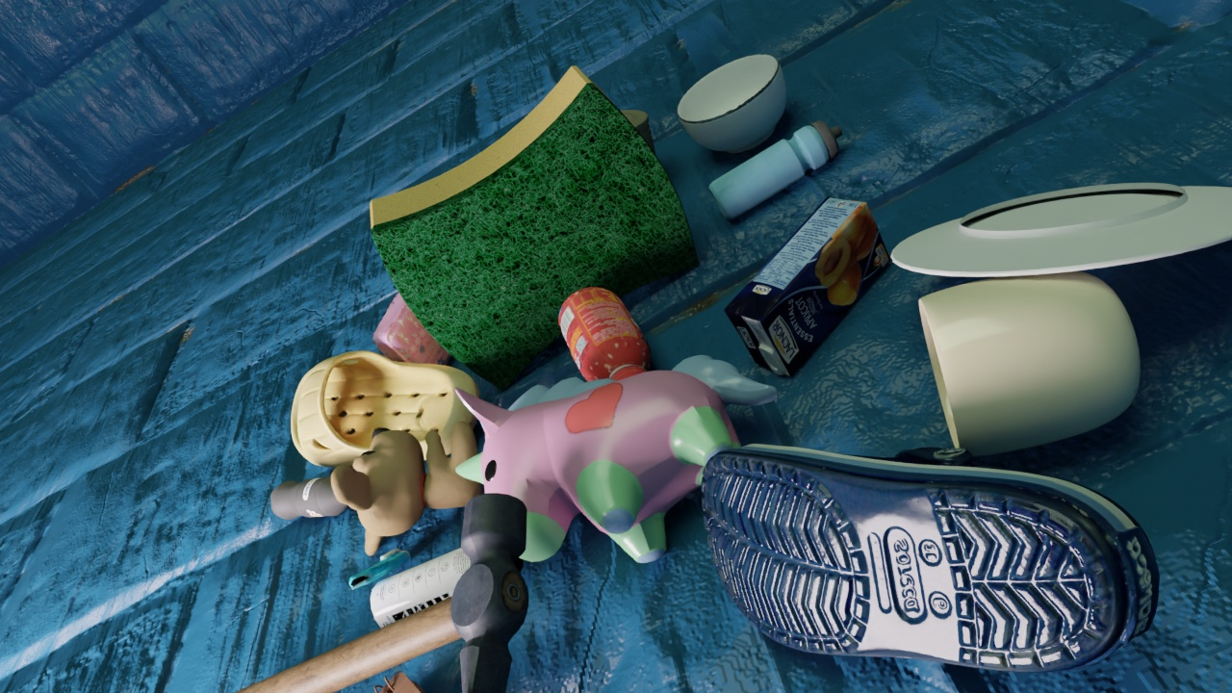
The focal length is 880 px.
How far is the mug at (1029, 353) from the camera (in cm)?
50.0
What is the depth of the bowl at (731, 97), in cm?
91.5
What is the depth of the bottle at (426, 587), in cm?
64.3
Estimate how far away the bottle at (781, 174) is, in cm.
82.1
